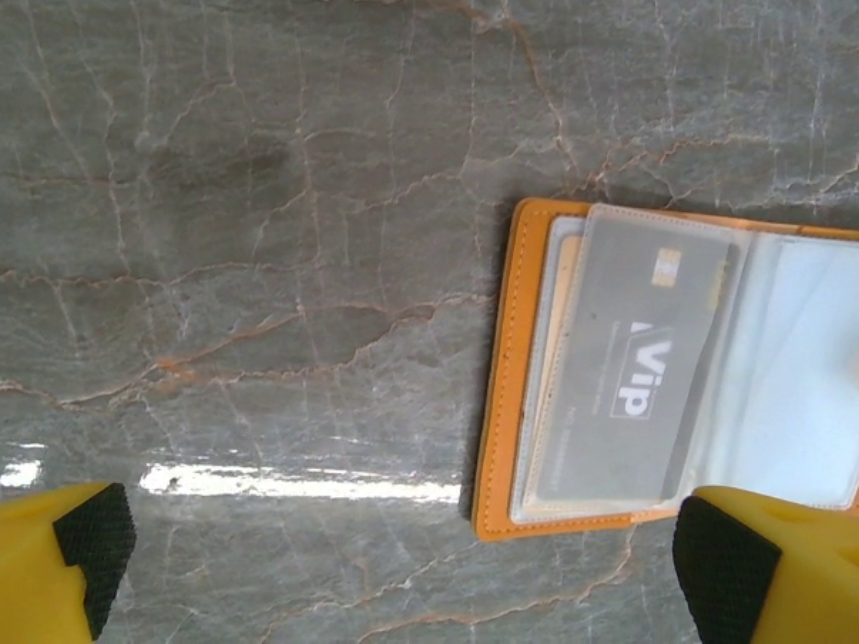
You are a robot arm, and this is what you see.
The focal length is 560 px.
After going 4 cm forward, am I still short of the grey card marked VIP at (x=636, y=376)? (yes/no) Yes
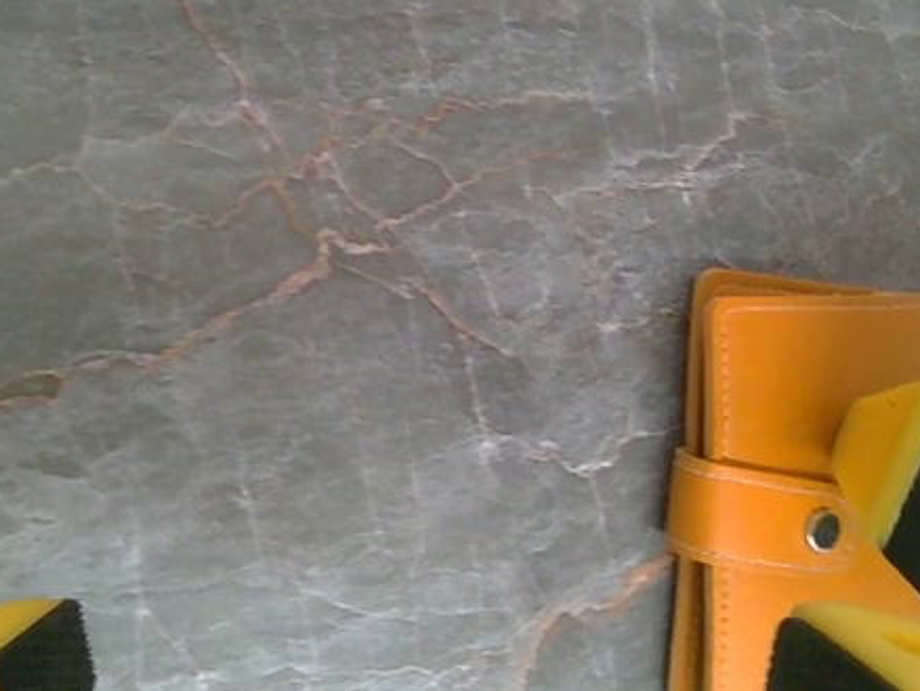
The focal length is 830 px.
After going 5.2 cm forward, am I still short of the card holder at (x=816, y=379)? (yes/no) Yes
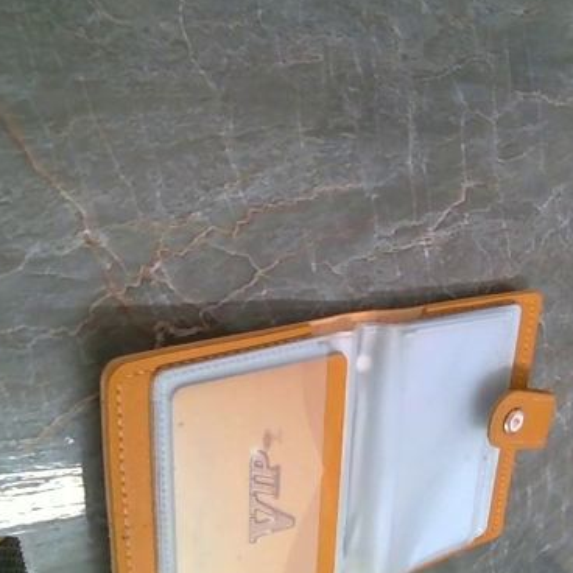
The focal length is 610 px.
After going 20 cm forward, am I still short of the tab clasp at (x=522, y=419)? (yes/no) No
